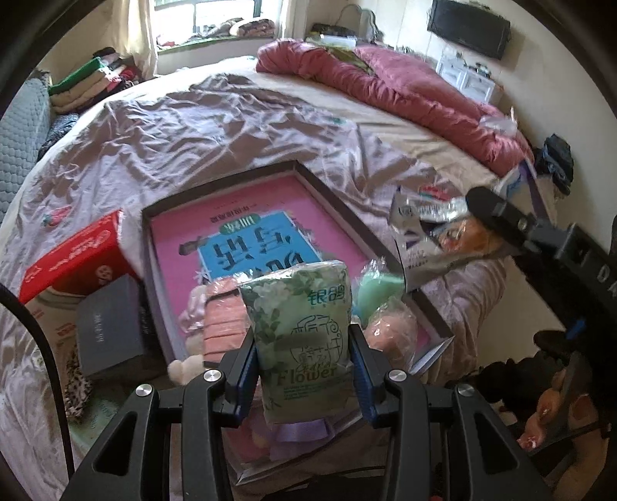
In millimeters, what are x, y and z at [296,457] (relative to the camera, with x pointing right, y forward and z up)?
(-7, 127, -131)

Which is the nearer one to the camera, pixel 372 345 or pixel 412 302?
pixel 372 345

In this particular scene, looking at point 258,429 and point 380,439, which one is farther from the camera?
point 380,439

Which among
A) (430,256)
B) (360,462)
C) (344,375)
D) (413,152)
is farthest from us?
(413,152)

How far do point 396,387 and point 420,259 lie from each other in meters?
0.078

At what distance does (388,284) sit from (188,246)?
21.0 centimetres

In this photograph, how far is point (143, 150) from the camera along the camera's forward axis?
36.1 centimetres

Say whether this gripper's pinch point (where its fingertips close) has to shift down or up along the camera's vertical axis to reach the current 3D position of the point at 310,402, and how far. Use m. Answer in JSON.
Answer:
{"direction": "down", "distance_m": 0.025}

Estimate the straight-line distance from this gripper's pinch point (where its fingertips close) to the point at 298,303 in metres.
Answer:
0.035

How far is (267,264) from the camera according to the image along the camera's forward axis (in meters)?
0.241

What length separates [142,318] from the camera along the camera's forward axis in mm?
154

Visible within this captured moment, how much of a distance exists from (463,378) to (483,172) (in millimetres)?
523

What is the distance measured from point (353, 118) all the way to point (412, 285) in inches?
22.76

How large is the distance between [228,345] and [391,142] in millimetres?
526

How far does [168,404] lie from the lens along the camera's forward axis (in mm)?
63

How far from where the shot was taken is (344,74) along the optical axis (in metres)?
0.641

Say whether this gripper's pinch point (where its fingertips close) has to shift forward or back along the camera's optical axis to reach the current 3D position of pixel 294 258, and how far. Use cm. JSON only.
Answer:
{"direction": "forward", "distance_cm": 11.7}

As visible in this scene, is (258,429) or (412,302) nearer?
(258,429)

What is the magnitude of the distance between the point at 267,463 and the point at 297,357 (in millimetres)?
112

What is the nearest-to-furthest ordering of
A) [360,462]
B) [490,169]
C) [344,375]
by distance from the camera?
[344,375]
[360,462]
[490,169]

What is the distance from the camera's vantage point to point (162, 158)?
356 millimetres

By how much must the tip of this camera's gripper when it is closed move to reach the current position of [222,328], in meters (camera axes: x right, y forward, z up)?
(-0.054, 0.014, -0.004)

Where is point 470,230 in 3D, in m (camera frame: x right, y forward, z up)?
(0.090, 0.106, 0.022)

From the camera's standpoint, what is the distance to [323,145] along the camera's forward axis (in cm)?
40.7

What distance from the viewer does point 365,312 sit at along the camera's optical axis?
7.63 inches

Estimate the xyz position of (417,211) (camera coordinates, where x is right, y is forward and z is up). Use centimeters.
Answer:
(6.7, 12.8, 3.5)

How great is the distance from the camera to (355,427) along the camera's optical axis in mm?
145
